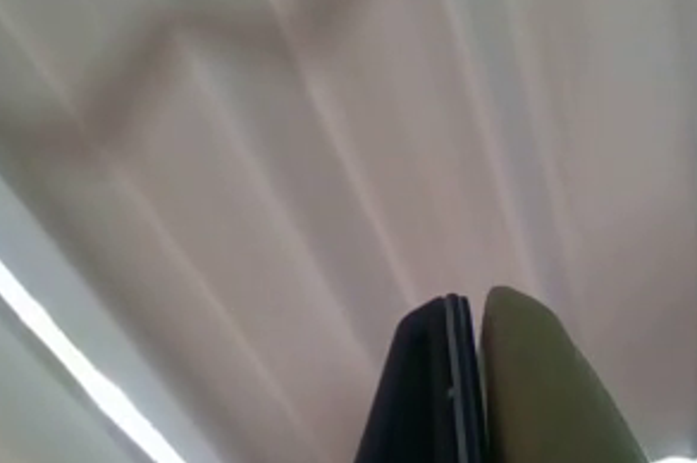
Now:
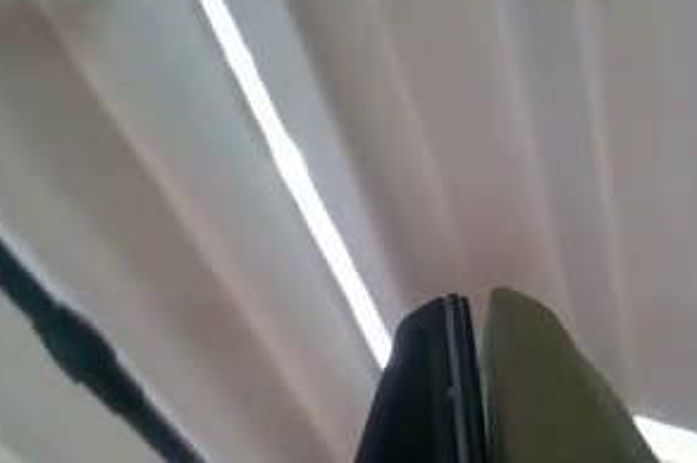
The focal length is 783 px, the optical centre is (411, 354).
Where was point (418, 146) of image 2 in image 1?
[229, 334]
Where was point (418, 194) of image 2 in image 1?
[241, 381]
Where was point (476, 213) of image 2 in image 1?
[305, 386]
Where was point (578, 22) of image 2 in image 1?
[354, 187]
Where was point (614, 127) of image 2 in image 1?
[418, 274]
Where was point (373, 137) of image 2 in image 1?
[176, 336]
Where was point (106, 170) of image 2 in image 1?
out of view
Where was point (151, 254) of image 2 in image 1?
out of view
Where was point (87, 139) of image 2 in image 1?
out of view
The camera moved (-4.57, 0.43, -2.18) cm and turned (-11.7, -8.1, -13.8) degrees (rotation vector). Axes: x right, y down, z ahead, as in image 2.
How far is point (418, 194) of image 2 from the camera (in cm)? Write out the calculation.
In image 1: (241, 381)
Lens distortion: small
Without the rotation = (241, 381) rotated by (11.7, 8.1, 13.8) degrees = (369, 194)
Disparity in x = 369 - 418 = -49 px
Pixels from centre = 369 - 411 = -42 px
Depth = (focal length * move right - pixels from centre * move ahead) / disparity = (783 * (-4.57) - (-42) * (-2.18)) / (-49) = (-3578.31 - 91.56) / (-49) = -3669.87 / (-49) = 74.9 cm
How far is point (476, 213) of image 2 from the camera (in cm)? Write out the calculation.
In image 1: (305, 386)
Lens distortion: small
Without the rotation = (305, 386) rotated by (11.7, 8.1, 13.8) degrees = (430, 213)
Disparity in x = 430 - 476 = -46 px
Pixels from centre = 430 - 411 = 19 px
Depth = (focal length * move right - pixels from centre * move ahead) / disparity = (783 * (-4.57) - 19 * (-2.18)) / (-46) = (-3578.31 - (-41.42)) / (-46) = -3536.89 / (-46) = 76.9 cm
